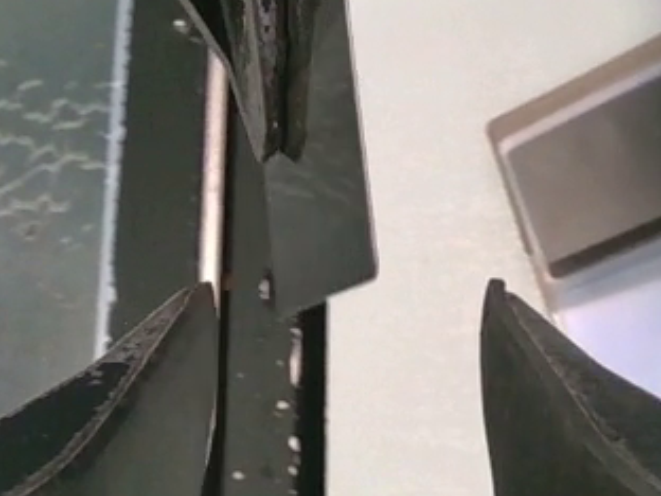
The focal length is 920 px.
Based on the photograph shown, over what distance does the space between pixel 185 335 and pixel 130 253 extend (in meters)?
0.357

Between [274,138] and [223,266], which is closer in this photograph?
[274,138]

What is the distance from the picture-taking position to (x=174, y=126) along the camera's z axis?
472 millimetres

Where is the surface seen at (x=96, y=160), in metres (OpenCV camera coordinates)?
(-0.128, -0.049, 0.502)

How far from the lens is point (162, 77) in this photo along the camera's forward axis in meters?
0.484

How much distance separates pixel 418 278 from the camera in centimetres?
37.9

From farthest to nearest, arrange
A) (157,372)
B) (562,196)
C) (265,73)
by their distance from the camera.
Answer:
(562,196)
(265,73)
(157,372)

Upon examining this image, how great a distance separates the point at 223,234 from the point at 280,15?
24.7 cm

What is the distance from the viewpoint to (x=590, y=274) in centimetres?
32.6

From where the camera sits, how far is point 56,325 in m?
0.495

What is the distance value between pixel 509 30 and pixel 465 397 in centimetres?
15.0

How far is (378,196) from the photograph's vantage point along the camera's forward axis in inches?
15.71

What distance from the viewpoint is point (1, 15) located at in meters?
0.582

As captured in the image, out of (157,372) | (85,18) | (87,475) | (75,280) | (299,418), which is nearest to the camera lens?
(87,475)

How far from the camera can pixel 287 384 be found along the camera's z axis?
406 millimetres

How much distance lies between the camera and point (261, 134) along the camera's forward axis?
0.212 meters

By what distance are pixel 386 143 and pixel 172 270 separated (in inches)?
5.06

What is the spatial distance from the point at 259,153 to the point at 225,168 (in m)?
0.237

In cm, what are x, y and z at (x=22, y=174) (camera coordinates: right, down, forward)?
(-18.0, -4.3, 53.8)

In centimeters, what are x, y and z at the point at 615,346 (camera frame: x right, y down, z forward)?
(9.9, 3.4, 31.6)

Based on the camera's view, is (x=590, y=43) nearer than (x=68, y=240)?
Yes

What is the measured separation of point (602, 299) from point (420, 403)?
0.290 ft

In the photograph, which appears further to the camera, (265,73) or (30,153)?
(30,153)
